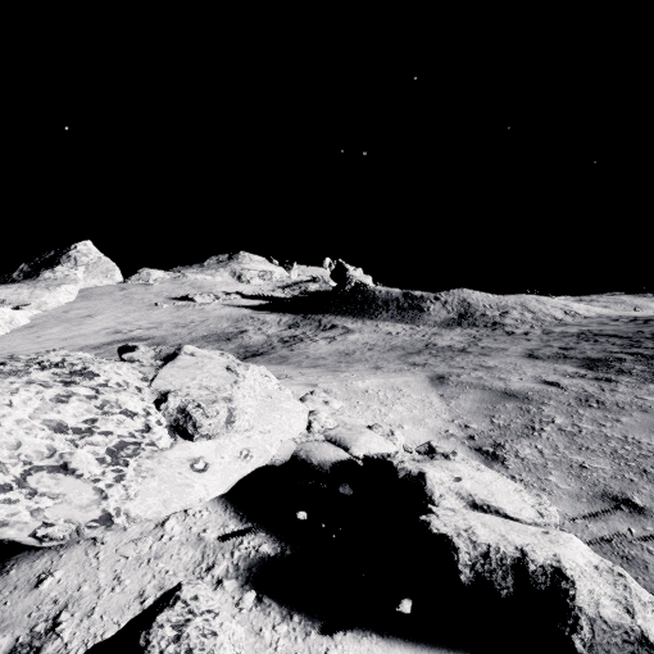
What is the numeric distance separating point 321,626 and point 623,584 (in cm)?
161

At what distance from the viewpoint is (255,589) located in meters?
2.19

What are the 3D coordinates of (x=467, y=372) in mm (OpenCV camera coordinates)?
(2928, 959, 8268)

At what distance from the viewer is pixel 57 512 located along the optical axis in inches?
74.2

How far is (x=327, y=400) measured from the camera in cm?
478

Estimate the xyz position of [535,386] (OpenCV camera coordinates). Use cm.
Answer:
(351, 101, 661)

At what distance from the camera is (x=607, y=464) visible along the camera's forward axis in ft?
12.5

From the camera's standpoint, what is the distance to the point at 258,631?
1941 mm

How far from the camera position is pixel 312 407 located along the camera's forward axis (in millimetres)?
4200

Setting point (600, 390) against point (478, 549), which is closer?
point (478, 549)

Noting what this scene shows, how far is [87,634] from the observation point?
75.6 inches

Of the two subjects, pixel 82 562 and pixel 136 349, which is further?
pixel 136 349

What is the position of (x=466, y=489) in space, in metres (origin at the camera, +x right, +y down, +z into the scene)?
(0.93, 1.08, 2.65)

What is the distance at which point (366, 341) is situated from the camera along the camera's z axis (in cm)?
1921

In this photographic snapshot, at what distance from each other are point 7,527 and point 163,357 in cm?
200

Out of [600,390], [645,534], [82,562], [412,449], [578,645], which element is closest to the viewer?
[578,645]

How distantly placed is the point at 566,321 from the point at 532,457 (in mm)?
22836

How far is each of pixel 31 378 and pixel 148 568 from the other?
121cm

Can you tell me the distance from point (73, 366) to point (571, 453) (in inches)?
178

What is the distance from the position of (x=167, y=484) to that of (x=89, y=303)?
37.7 m

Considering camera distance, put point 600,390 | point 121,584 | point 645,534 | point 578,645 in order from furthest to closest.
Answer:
point 600,390
point 645,534
point 121,584
point 578,645

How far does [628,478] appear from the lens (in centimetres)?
351
